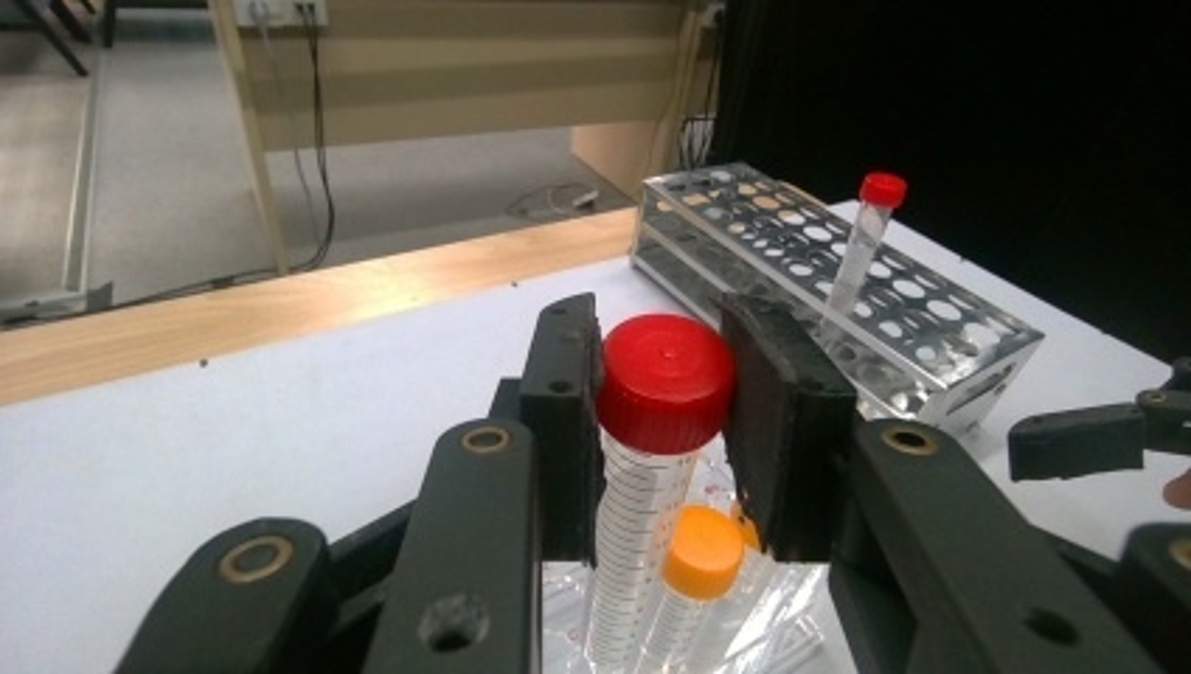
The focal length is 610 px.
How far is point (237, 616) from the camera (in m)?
0.052
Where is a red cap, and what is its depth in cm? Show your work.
Location: (664, 400)
Opposite edges: (606, 376), (728, 393)
Size in pixels = sqrt((728 - 606)^2 + (393 - 376)^2) = 123 px
Physical size ≈ 2.0 cm
Distance from the camera = focal length * physical size / size in pixels = 610 * 2.0 / 123 = 9.9 cm
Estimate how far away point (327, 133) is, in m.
1.404
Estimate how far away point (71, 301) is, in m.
1.425
